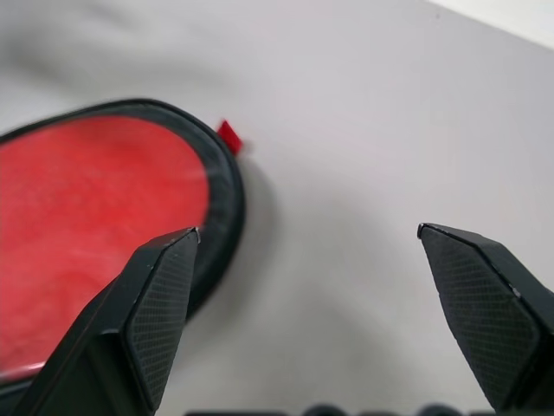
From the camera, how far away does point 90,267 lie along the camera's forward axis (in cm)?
18.4

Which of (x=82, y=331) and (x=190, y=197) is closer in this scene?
(x=82, y=331)

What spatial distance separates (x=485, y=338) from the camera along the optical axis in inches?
2.88

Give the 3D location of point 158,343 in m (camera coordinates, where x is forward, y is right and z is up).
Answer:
(0.072, -0.024, -0.029)

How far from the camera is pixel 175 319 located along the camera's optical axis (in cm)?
8.2

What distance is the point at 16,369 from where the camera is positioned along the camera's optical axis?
0.508 feet

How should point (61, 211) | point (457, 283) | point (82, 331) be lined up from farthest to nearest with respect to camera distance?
point (61, 211), point (457, 283), point (82, 331)

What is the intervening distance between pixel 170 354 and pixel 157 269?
0.071ft

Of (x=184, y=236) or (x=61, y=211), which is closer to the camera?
(x=184, y=236)

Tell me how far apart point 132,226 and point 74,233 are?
33 millimetres

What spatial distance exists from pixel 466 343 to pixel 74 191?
216 millimetres

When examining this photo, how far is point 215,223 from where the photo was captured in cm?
19.7

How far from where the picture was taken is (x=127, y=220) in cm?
19.9

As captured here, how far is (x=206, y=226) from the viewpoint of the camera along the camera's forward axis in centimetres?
19.6

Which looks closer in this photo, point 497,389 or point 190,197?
point 497,389

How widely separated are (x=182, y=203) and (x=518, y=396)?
176mm

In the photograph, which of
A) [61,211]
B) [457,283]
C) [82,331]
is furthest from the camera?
[61,211]

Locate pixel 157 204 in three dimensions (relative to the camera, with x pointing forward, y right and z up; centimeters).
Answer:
(20.4, -6.8, 0.2)

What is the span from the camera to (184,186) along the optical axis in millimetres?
209

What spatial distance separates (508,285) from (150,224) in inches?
6.89

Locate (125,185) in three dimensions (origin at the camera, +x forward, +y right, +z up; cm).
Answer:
(21.1, -9.0, 1.4)

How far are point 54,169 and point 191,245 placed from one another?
0.562ft

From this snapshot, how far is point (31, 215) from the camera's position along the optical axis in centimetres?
20.0
